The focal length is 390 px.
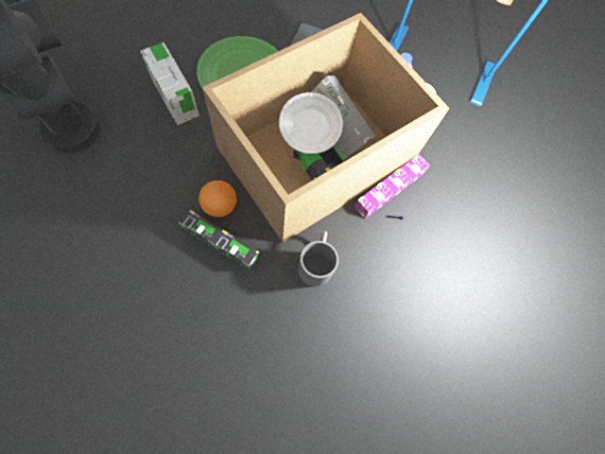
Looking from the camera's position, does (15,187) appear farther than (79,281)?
Yes

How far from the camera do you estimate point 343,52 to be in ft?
3.045

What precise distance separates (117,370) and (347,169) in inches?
23.92

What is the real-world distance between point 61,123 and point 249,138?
422 millimetres

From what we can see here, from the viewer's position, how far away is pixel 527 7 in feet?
4.022

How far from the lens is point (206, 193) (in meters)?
0.845

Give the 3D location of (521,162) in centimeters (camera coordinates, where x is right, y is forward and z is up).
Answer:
(57.9, 102.0, 17.1)

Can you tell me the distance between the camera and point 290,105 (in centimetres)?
90.4

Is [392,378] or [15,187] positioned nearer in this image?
[392,378]

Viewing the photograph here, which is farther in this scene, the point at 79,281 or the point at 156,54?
the point at 156,54

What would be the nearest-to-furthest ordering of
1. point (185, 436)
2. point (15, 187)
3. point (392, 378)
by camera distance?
point (185, 436) → point (392, 378) → point (15, 187)

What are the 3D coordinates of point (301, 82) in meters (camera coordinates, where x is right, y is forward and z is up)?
(-0.003, 0.928, 0.347)

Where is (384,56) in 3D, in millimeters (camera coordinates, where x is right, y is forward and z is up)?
(181, 853, 378)

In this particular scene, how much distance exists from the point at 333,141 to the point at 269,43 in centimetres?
41.7

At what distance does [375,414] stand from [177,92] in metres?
0.833

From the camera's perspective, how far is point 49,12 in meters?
1.079

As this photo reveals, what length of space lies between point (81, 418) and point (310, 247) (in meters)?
0.556

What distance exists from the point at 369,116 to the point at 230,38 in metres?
0.446

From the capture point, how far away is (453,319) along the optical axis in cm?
86.2

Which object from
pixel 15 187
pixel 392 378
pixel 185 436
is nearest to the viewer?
pixel 185 436

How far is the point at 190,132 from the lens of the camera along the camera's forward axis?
978mm

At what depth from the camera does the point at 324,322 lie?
0.839m

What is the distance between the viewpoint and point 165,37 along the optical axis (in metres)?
1.078
